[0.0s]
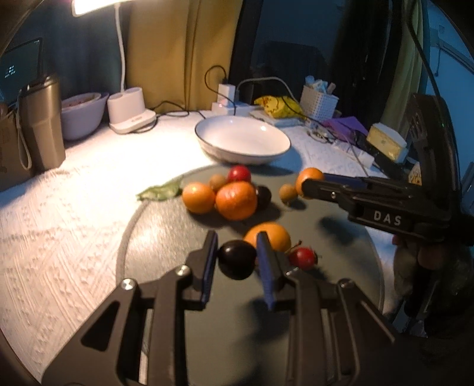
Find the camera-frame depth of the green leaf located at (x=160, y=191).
Looks like 209 millimeters.
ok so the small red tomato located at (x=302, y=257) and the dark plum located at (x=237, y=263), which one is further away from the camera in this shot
The small red tomato is deeper.
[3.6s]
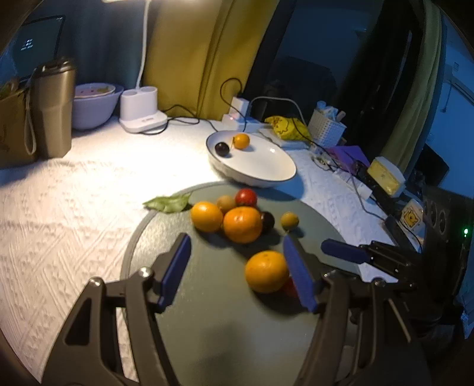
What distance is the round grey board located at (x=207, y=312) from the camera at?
It's about 135 millimeters away.
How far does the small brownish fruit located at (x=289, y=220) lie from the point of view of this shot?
Looks like 230 millimeters.
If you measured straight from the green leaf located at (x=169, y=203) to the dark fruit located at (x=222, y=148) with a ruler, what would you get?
Around 154 millimeters.
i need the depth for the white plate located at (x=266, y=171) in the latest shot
It's 337 millimeters away.
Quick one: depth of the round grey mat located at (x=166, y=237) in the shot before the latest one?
Roughly 167 millimeters from the viewpoint.
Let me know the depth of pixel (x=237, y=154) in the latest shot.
353 millimeters from the camera.
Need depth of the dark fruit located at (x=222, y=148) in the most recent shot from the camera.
Maybe 321 millimeters.
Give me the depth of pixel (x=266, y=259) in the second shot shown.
It's roughly 153 millimeters from the lens.
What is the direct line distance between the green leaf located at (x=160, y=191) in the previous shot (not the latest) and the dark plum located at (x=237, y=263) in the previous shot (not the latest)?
146 millimeters
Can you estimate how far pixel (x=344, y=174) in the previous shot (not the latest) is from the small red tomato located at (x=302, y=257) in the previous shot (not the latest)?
About 263 millimeters, straight-line.
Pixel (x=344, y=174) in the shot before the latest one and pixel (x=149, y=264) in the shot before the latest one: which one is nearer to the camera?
Should be pixel (x=149, y=264) in the shot before the latest one.
